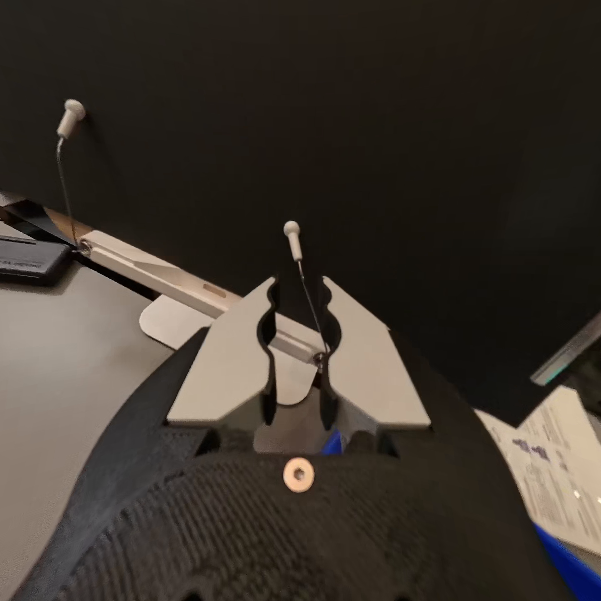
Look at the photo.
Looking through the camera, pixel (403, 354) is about 8 centimeters away.
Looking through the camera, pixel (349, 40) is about 12 centimeters away.
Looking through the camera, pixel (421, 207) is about 14 centimeters away.
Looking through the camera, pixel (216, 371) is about 8 centimeters away.
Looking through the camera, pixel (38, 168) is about 19 centimeters away.
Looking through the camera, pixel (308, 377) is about 31 centimeters away.
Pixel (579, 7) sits 10 centimeters from the camera.
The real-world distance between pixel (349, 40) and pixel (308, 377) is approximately 29 centimeters.
